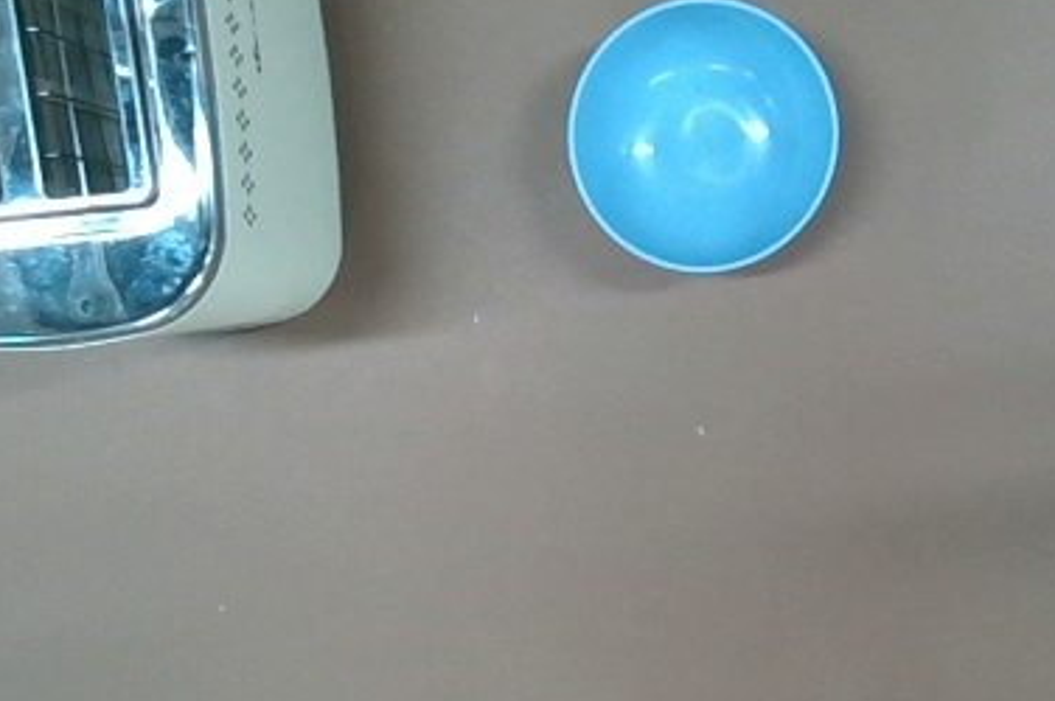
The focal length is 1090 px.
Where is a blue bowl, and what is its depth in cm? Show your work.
Position in the image: (705, 133)
Endpoints: (568, 135), (840, 135)
Span in pixels = 840 - 568 = 272 px
Real span ~ 14.1 cm
Distance from the camera = focal length * real span / span in pixels = 1090 * 14.1 / 272 = 56.5 cm
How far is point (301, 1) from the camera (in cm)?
54.6
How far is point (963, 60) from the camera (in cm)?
58.9
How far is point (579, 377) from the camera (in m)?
0.612
